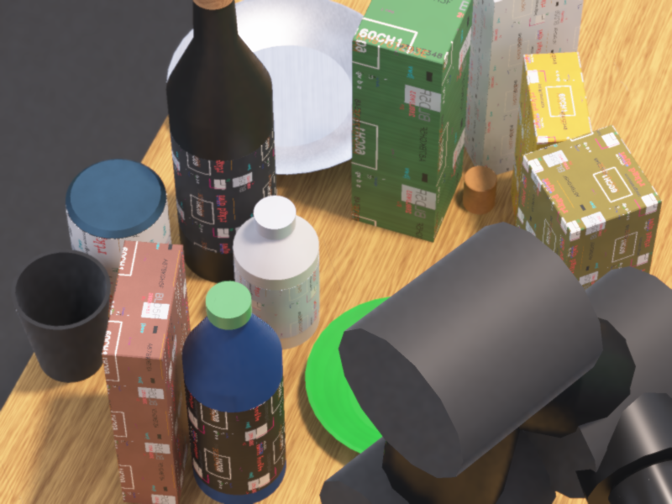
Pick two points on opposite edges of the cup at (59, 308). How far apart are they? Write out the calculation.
Real size: about 9.9 cm
Edges: (53, 379), (64, 250)
Size in pixels = sqrt((64 - 53)^2 + (379 - 250)^2) = 129 px
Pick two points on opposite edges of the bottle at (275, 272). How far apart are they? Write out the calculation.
Real size: about 6.1 cm
Edges: (234, 273), (318, 271)
Size in pixels = sqrt((318 - 234)^2 + (273 - 271)^2) = 84 px
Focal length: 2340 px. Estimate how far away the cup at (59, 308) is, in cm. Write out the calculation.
Distance = focal length * real size / size in pixels = 2340 * 9.9 / 129 = 179.6 cm
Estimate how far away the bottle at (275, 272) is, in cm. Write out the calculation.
Distance = focal length * real size / size in pixels = 2340 * 6.1 / 84 = 169.9 cm
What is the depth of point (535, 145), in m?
1.678
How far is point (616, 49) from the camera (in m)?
1.940
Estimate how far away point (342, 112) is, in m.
1.894
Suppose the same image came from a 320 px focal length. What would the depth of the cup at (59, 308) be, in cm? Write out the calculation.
Distance = focal length * real size / size in pixels = 320 * 9.9 / 129 = 24.6 cm
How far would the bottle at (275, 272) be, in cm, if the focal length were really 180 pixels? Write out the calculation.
Distance = focal length * real size / size in pixels = 180 * 6.1 / 84 = 13.1 cm
